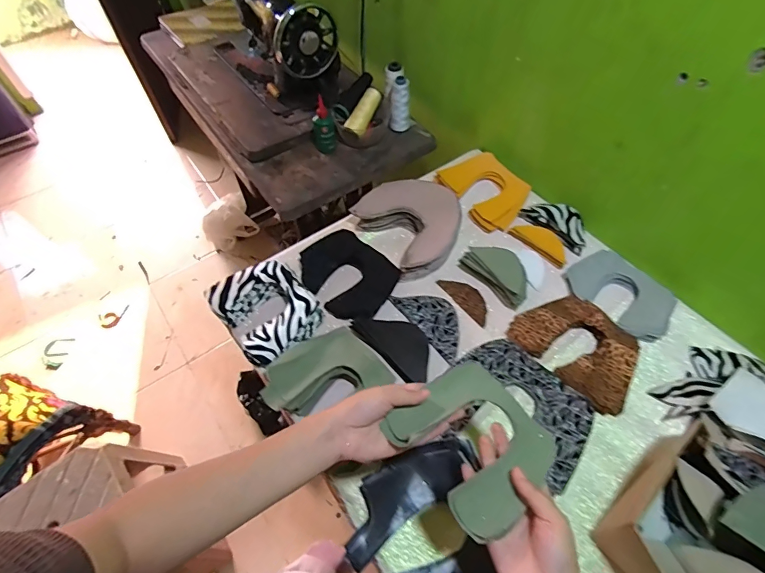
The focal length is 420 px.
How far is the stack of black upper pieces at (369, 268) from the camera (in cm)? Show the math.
Endpoints: (300, 251), (376, 313)
Physical size ≈ 16.6 cm
Size in pixels = √((376 - 300)² + (313 - 251)²) = 98 px
Distance from the camera = focal length × physical size / size in pixels = 420 × 16.6 / 98 = 71.1 cm
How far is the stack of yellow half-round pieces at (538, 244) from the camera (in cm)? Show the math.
Endpoints: (511, 227), (565, 264)
Physical size ≈ 11.5 cm
Size in pixels = √((565 - 511)² + (264 - 227)²) = 65 px
Distance from the camera = focal length × physical size / size in pixels = 420 × 11.5 / 65 = 74.3 cm
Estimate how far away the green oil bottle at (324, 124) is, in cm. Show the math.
Endpoints: (321, 95), (324, 154)
Physical size ≈ 12.2 cm
Size in pixels = √((324 - 321)² + (154 - 95)²) = 59 px
Distance from the camera = focal length × physical size / size in pixels = 420 × 12.2 / 59 = 86.8 cm
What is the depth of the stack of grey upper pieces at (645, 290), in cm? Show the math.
Endpoints: (571, 265), (666, 332)
Physical size ≈ 18.6 cm
Size in pixels = √((666 - 571)² + (332 - 265)²) = 116 px
Distance from the camera = focal length × physical size / size in pixels = 420 × 18.6 / 116 = 67.3 cm
